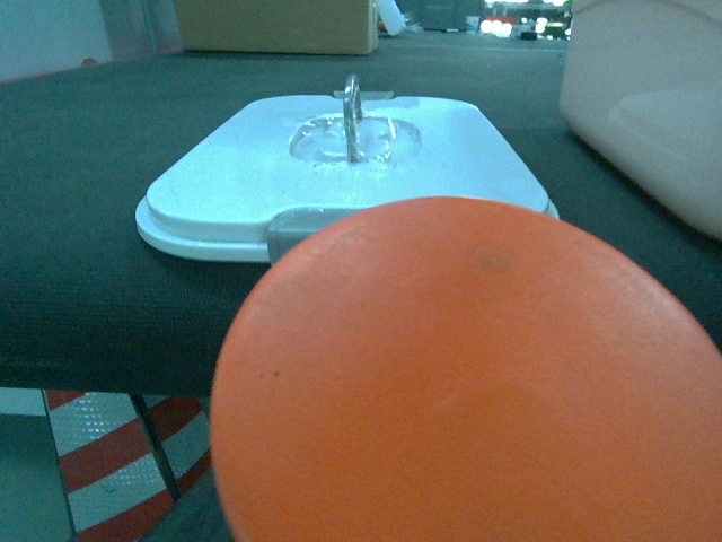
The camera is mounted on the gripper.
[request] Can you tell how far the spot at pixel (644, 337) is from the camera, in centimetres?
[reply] 7 centimetres
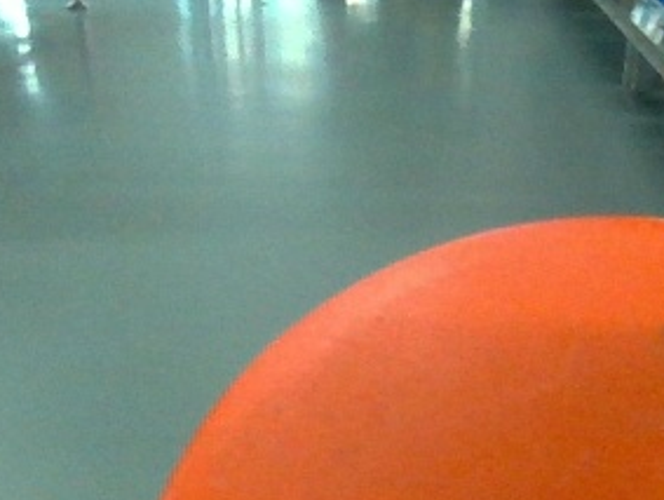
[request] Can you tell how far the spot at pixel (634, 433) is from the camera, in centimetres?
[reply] 7 centimetres
